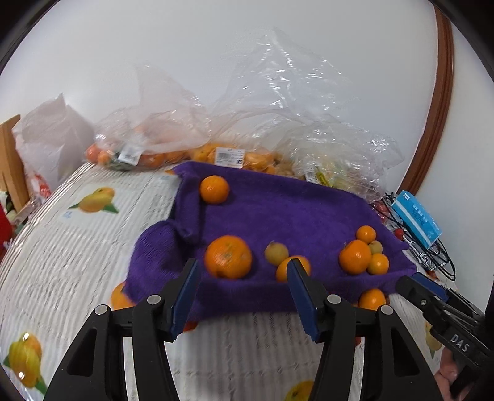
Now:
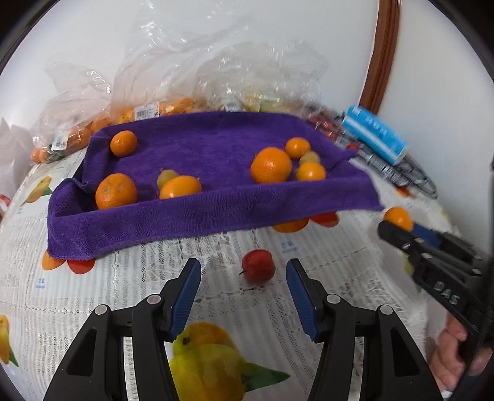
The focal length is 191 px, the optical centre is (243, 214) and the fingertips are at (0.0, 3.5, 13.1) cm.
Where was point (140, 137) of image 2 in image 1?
[230, 188]
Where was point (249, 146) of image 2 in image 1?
[328, 225]
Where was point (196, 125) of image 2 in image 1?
[281, 189]
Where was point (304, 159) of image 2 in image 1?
[374, 249]
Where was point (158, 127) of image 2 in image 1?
[246, 181]
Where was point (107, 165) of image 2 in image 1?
[199, 211]
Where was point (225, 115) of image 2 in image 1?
[308, 186]
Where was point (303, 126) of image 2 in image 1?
[369, 213]
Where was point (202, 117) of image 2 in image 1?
[289, 183]
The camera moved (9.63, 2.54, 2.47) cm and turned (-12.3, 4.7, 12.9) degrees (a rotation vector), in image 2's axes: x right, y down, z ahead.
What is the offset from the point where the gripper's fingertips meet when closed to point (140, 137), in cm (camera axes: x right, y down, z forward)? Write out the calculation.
In image 1: (230, 188)
Lens distortion: too large to triangulate
Estimated depth ≈ 24.7 cm
Right of the camera ≈ -15.9 cm
Down from the camera ≈ -11.8 cm
Offset = (right, down, depth) − fingertips = (-15.9, -11.8, 24.7) − (0.0, 3.5, 13.1) = (-15.9, -15.3, 11.6) cm
Would closing now pinch that exact spot? no
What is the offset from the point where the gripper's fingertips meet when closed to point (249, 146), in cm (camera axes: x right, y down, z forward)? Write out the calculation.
In image 1: (328, 225)
Lens distortion: too large to triangulate
Estimated depth ≈ 26.2 cm
Right of the camera ≈ 1.0 cm
Down from the camera ≈ -9.7 cm
Offset = (right, down, depth) − fingertips = (1.0, -9.7, 26.2) − (0.0, 3.5, 13.1) = (1.0, -13.2, 13.1) cm
Would closing now pinch that exact spot? no
